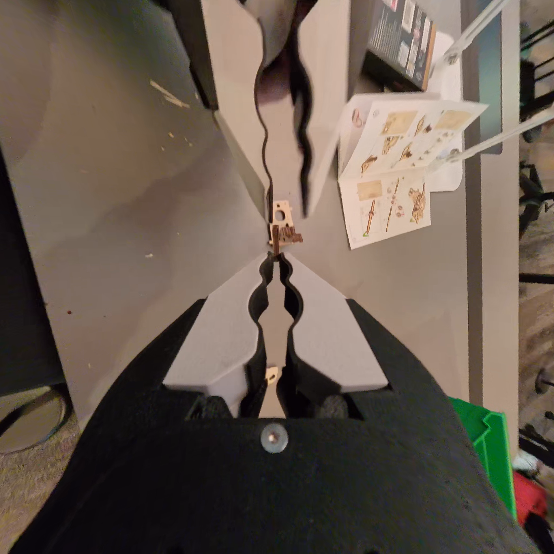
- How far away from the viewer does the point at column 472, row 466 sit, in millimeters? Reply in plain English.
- Along the camera's viewing axis, the point at column 472, row 466 is 49 mm out.
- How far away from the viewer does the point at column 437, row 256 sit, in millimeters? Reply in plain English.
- Along the camera's viewing axis, the point at column 437, row 256 is 382 mm out.
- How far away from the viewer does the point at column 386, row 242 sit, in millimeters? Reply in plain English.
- Along the camera's viewing axis, the point at column 386, row 242 is 333 mm out.
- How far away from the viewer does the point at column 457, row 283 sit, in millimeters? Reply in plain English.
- Along the camera's viewing axis, the point at column 457, row 283 is 408 mm out.
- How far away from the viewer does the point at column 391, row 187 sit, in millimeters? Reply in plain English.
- Along the camera's viewing axis, the point at column 391, row 187 is 323 mm out.
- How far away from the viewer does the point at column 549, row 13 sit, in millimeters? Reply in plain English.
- Along the camera's viewing axis, the point at column 549, row 13 is 1770 mm out.
